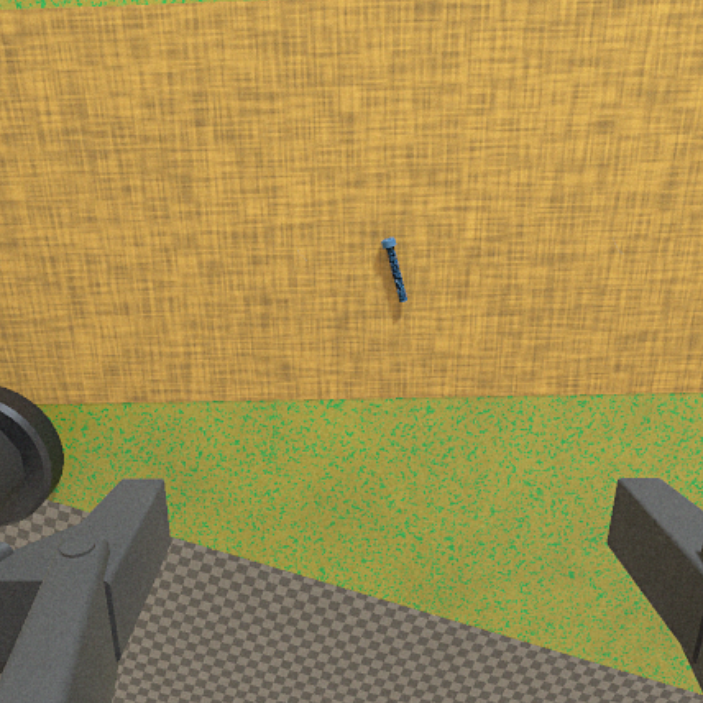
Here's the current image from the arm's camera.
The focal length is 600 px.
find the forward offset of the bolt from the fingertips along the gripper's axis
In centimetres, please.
~23.4 cm.
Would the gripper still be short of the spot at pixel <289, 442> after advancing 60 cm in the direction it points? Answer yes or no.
No.
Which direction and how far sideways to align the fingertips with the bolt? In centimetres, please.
Right: 2.3 cm.
